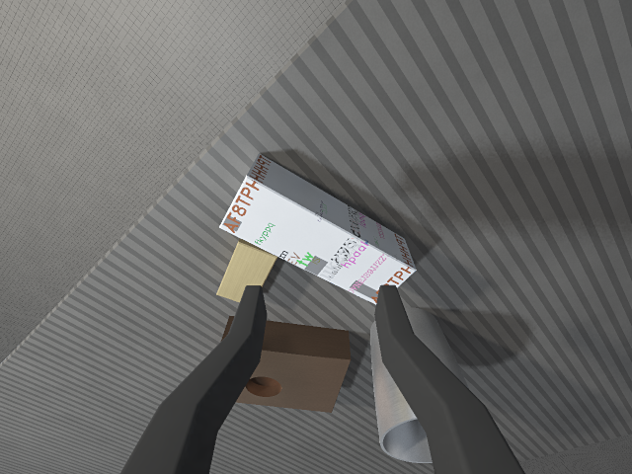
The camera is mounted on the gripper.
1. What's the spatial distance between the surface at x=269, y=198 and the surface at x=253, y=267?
Approximately 0.07 metres.
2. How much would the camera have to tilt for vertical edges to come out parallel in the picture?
Approximately 56°.
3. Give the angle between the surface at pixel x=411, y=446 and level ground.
Approximately 90°.
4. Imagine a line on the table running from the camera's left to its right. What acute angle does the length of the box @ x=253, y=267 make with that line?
Approximately 64°.
